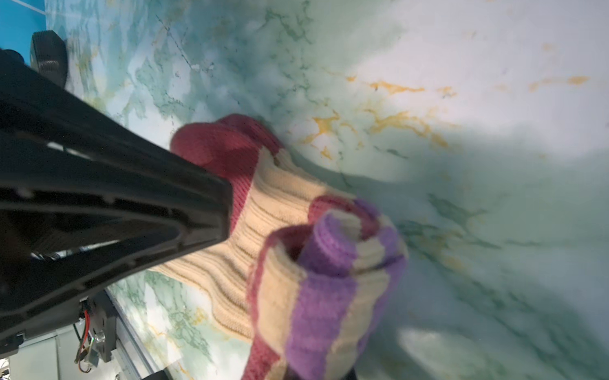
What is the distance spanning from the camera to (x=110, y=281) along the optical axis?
9.4 cm

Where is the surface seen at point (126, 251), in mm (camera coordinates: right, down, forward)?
(-57, 19, 89)

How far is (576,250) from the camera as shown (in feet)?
0.204

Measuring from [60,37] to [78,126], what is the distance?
442mm

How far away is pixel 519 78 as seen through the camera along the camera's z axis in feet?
0.223

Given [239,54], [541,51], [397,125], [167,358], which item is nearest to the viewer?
[541,51]

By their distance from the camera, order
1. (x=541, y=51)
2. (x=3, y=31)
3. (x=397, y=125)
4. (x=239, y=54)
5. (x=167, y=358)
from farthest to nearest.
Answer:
(x=3, y=31) → (x=167, y=358) → (x=239, y=54) → (x=397, y=125) → (x=541, y=51)

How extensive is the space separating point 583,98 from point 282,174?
9.2 cm

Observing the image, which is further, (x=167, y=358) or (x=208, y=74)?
(x=167, y=358)

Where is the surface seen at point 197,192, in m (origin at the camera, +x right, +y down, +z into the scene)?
(-0.034, 0.001, 0.088)

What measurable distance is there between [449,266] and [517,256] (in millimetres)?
17

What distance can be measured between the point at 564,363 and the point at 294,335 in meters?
0.067

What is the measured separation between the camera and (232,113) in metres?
0.147

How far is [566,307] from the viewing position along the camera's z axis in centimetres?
6.4

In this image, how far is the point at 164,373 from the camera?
23.1cm

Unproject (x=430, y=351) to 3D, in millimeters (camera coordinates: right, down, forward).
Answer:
(41, 49, 86)

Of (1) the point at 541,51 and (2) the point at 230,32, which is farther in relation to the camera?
(2) the point at 230,32

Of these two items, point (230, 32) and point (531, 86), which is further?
point (230, 32)

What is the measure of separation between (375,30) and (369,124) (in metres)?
0.029

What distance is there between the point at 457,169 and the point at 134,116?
0.253 m

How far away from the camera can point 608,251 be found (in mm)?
59

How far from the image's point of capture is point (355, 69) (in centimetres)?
9.8

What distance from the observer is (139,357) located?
27.5 cm
